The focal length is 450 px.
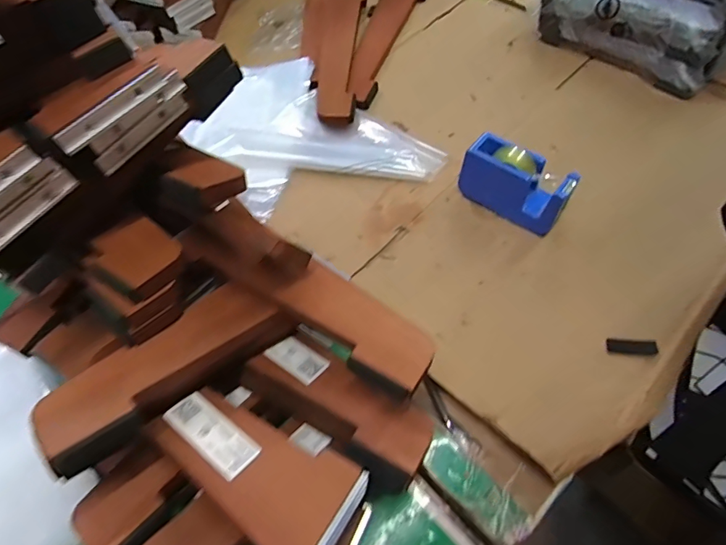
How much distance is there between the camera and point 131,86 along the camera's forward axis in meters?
0.296

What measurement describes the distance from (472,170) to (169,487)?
46.4cm

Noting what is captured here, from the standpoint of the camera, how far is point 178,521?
0.330 meters

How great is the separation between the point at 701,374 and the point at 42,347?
1249mm

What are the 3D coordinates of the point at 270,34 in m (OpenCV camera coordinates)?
(-0.172, -0.441, 0.839)

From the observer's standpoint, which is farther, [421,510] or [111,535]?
[421,510]

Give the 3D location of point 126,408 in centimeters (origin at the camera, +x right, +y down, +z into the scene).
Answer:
(-15.8, 9.0, 30.0)

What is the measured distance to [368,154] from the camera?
0.640 meters

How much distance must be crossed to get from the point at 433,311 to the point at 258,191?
0.983 feet

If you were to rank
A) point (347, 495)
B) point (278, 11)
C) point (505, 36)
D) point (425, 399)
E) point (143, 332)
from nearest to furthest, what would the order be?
point (347, 495)
point (143, 332)
point (425, 399)
point (505, 36)
point (278, 11)

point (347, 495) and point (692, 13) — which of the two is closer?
point (347, 495)

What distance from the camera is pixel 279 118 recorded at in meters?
0.714

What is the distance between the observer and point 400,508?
0.431 meters

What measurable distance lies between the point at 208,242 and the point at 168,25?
1.965ft

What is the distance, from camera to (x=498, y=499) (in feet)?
1.400

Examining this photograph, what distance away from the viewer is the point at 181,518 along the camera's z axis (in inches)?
13.05

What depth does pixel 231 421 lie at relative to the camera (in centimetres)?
34.6

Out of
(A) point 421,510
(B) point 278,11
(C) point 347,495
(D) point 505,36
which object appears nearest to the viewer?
(C) point 347,495

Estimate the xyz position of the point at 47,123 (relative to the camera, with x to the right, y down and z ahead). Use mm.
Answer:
(-200, -94, 285)

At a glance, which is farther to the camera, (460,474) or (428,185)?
(428,185)

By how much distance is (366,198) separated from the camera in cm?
61.4

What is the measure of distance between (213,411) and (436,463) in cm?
22.6
